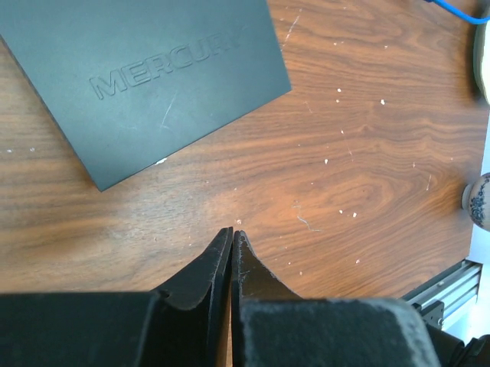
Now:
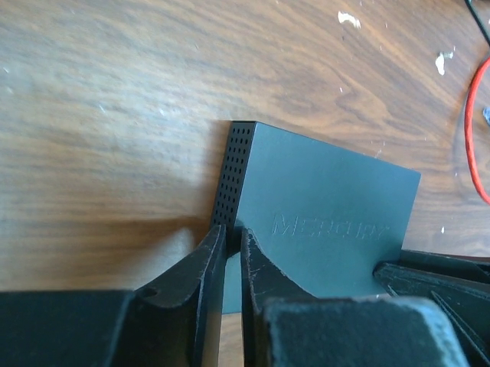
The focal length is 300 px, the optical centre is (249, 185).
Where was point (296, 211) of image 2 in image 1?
[211, 49]
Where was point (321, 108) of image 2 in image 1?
out of view
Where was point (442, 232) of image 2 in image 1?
[383, 104]
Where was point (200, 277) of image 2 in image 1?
on the gripper
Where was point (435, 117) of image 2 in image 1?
out of view
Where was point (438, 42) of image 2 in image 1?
out of view
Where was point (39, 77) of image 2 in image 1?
out of view
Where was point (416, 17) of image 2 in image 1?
out of view
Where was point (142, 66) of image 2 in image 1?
out of view
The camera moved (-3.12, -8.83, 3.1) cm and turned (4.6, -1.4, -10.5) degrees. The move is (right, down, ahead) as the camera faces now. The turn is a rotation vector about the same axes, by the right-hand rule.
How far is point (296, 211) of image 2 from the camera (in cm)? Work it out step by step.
Match in image 1: (211, 49)
Lens distortion: small
Corrected for the turn = (211, 49) rotated by (-4.6, 1.4, 10.5) degrees = (242, 73)
Shift in y = 73 - 211 = -138 px
Pixels from centre = 73 - 185 = -112 px
Depth = (focal length * move down - pixels from centre * move ahead) / shift = (300 * (-8.83) - (-112) * 3.1) / (-138) = (-2649 - (-347.2)) / (-138) = -2301.8 / (-138) = 16.7 cm
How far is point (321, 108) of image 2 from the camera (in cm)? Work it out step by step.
Match in image 1: out of view, so can't triangulate
Estimated depth ~ 19.6 cm
